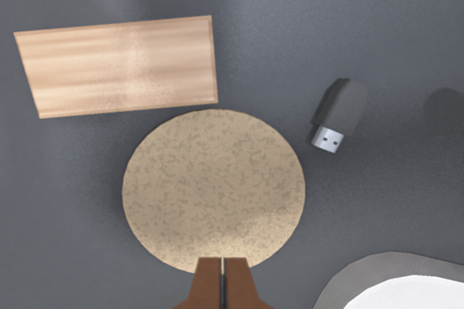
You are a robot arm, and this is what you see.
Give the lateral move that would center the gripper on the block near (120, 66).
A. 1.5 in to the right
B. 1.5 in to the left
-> B. 1.5 in to the left
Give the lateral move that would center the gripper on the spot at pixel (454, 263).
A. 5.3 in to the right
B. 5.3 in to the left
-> A. 5.3 in to the right
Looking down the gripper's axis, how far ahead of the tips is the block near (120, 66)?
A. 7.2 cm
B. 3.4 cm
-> B. 3.4 cm
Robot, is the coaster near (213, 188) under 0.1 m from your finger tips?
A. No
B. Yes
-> B. Yes
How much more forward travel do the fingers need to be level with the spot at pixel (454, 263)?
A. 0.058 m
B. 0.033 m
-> A. 0.058 m
